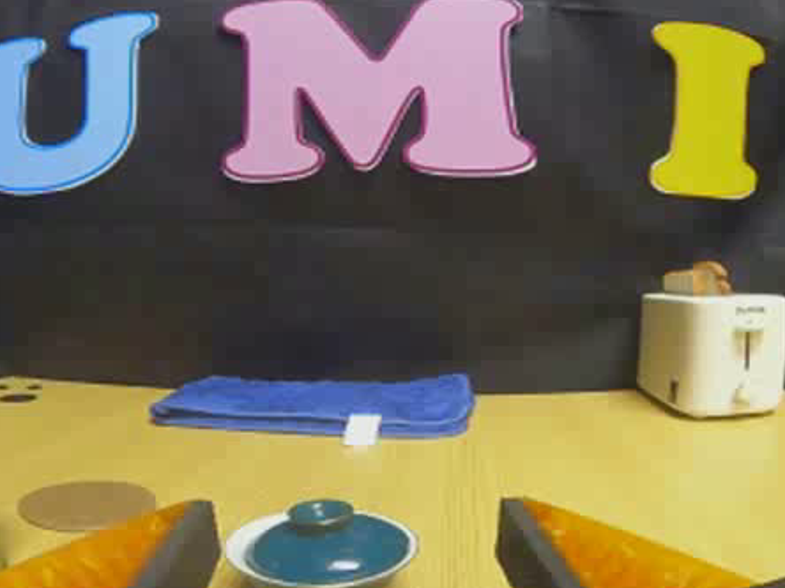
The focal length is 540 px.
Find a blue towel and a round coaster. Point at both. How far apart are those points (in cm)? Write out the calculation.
Blue towel: at (419, 407), depth ≈ 56.7 cm
Round coaster: at (75, 507), depth ≈ 30.6 cm
Difference in the image plane ≈ 26.3 cm
Depth difference = 56.7 - 30.6 = 26.1 cm
Distance = √(difference in the image plane² + depth difference²) = √(26.3² + 26.1²) = 37.1 cm
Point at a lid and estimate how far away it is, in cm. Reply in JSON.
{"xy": [333, 548], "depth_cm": 20.8}
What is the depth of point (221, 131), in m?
0.571
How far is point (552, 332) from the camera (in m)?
0.629
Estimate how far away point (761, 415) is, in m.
0.461
